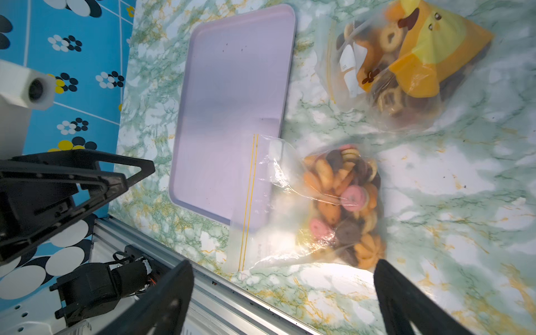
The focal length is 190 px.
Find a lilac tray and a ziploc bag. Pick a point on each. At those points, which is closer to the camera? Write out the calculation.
Lilac tray: at (233, 95), depth ~ 37.0 cm
Ziploc bag: at (308, 206), depth ~ 28.7 cm
Depths: 28.7 < 37.0
Closer to the camera: ziploc bag
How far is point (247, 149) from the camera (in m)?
0.346
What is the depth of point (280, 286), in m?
0.301
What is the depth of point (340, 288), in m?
0.264
